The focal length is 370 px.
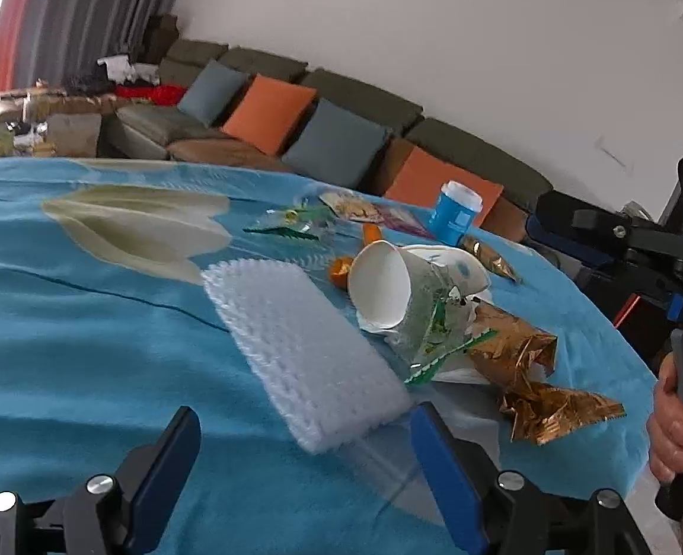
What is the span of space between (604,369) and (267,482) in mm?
408

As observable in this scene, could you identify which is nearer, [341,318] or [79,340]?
[79,340]

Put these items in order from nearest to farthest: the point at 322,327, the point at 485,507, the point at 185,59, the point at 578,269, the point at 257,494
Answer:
the point at 485,507, the point at 257,494, the point at 322,327, the point at 578,269, the point at 185,59

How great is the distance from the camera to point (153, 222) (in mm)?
205

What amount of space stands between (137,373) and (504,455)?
0.181 metres

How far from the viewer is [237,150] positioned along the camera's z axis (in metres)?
1.610

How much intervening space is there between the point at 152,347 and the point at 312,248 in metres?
0.151

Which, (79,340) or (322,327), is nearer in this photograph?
(79,340)

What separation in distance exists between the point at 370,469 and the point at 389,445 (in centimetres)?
1.7

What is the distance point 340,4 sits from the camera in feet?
6.063

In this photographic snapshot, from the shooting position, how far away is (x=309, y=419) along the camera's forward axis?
5.20 inches

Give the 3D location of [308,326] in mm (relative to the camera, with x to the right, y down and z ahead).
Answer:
(-16, 24, 180)

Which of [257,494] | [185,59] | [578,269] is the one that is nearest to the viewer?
[257,494]

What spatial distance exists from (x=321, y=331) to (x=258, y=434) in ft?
0.232

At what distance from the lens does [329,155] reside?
5.384 ft

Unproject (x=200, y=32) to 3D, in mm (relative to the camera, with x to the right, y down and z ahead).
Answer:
(-1145, -2177, 2489)

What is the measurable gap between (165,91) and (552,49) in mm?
2329

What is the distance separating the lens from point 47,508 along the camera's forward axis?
49 mm

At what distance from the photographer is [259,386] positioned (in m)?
0.138

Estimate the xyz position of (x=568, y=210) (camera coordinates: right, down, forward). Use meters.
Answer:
(0.123, -0.039, 0.168)

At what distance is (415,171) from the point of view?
60.11 inches

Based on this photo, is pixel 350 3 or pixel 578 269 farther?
pixel 350 3

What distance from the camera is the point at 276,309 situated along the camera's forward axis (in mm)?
181
